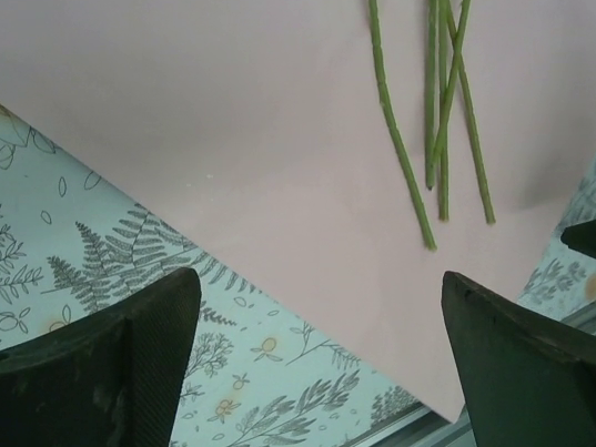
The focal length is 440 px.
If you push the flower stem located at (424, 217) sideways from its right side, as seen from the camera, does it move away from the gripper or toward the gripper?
toward the gripper
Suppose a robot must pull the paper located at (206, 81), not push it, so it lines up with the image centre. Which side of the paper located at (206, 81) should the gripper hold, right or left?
right
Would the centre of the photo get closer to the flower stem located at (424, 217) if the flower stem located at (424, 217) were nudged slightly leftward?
yes
